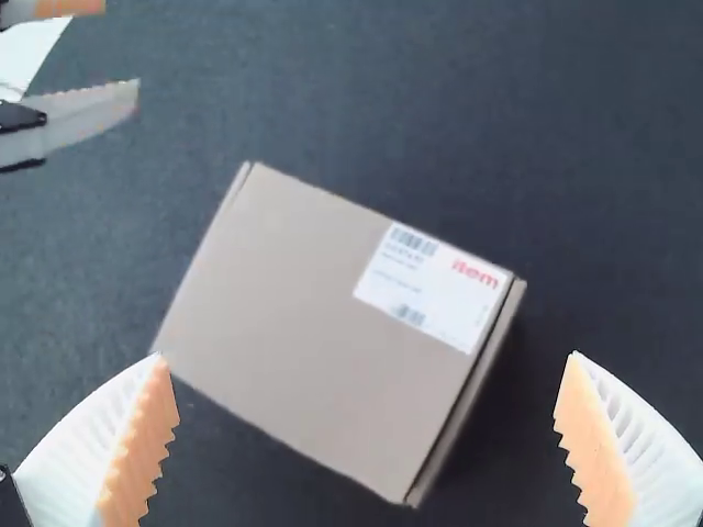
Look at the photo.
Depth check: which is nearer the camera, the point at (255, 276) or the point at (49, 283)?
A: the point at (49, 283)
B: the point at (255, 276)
B: the point at (255, 276)
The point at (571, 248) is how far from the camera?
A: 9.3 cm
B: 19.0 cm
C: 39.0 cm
C: 39.0 cm
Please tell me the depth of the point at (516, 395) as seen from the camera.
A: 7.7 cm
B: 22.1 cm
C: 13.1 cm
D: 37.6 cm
D: 37.6 cm
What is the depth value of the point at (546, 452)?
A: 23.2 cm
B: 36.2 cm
B: 36.2 cm
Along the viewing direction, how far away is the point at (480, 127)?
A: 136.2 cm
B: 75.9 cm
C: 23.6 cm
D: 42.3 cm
D: 42.3 cm
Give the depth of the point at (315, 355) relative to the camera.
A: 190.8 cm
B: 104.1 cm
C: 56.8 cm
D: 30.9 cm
D: 30.9 cm
